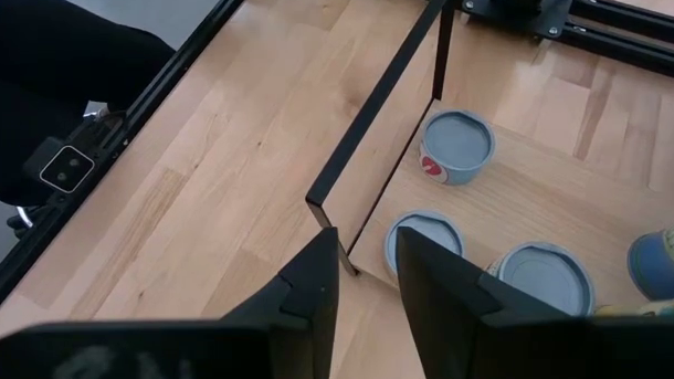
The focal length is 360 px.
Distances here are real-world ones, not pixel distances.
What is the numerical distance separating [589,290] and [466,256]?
0.306 feet

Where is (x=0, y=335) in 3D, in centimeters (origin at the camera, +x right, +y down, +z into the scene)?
(-32.5, 14.1, 34.1)

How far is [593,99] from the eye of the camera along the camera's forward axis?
41.3 centimetres

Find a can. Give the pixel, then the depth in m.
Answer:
(667,262), 0.270 m

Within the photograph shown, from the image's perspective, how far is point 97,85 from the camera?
2.292 feet

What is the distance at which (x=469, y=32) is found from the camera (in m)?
0.455

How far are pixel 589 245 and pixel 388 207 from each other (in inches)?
7.11

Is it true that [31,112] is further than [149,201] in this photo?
Yes

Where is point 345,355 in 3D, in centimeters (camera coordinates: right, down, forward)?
(0.7, 15.1, 32.4)

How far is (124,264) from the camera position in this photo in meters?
0.363

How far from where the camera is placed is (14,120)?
593 mm

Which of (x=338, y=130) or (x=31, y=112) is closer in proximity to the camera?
(x=338, y=130)

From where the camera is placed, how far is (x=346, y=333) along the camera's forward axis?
33.1 centimetres

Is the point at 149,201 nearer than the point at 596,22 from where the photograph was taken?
Yes

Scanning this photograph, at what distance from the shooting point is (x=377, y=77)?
0.436m

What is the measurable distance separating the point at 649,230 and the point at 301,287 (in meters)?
0.386

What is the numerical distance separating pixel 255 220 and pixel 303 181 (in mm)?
65

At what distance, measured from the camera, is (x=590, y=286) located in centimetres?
24.1
